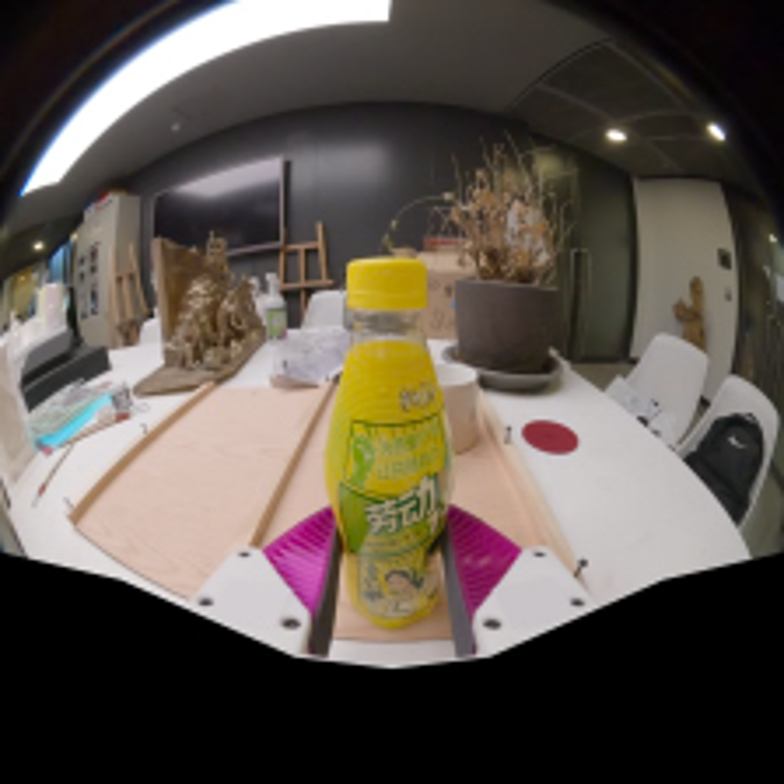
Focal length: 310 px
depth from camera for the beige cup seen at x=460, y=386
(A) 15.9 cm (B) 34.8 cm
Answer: B
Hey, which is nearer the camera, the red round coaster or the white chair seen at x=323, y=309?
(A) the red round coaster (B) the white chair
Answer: A
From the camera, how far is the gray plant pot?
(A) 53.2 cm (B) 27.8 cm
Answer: A
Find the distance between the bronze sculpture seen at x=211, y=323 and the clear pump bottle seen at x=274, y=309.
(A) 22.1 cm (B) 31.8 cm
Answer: A
